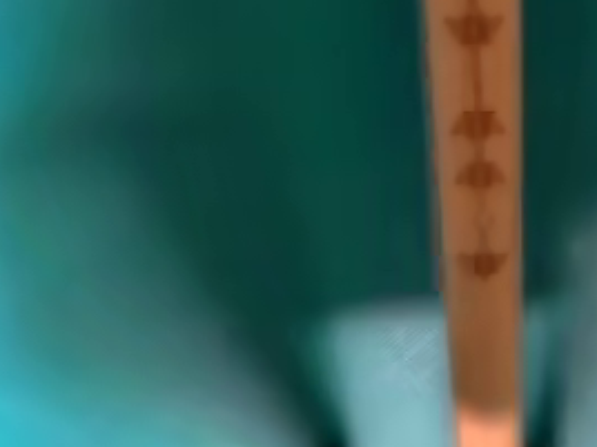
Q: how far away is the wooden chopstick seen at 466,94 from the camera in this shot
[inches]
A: 2.5
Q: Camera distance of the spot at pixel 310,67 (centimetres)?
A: 6.9
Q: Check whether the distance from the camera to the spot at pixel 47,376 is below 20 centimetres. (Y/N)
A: Y.
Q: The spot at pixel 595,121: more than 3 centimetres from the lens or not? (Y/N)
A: Y.
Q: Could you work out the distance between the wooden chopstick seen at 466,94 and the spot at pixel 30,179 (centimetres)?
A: 4.5
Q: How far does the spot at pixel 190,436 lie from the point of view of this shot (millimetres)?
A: 97
